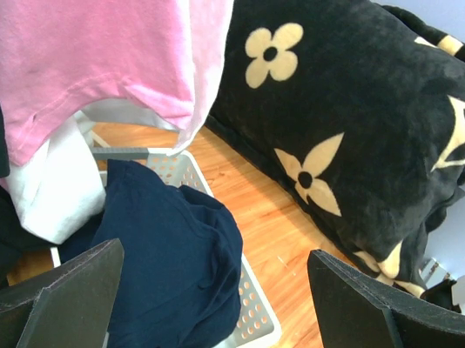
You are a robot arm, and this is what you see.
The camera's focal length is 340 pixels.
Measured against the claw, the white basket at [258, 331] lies right.
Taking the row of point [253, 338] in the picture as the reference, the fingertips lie above it.
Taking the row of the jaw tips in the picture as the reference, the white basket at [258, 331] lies below it.
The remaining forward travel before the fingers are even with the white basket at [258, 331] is 67 millimeters.
